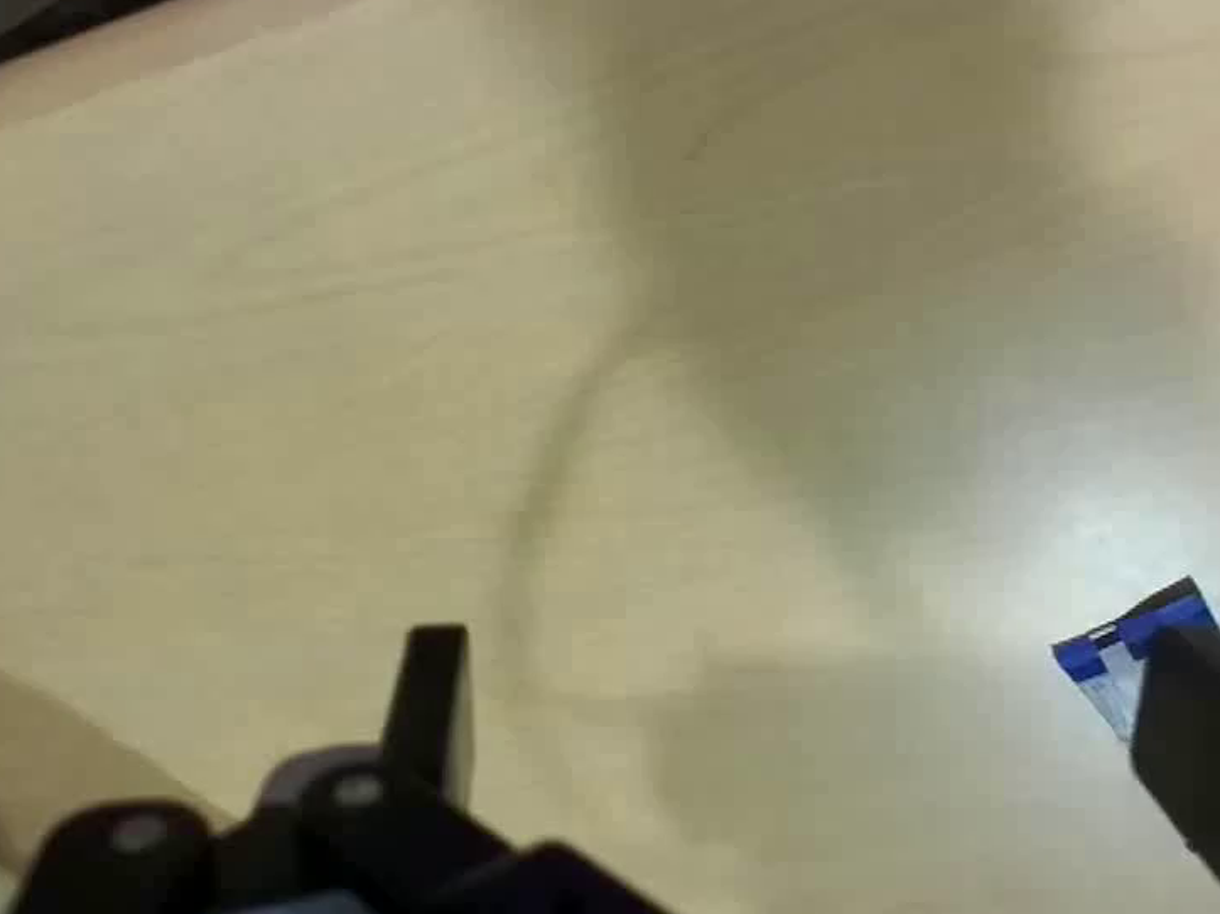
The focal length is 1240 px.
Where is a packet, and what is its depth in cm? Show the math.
Location: (1106, 668)
Edges: (1087, 696), (1202, 597)
Span in the image = √((1202 − 1087)² + (696 − 597)²) = 152 px
True span ≈ 7.1 cm
Depth = focal length × true span ÷ span in the image = 1240 × 7.1 ÷ 152 = 57.9 cm
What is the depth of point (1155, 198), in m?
0.50
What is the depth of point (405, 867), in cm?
10.5
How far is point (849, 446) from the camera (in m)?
0.58
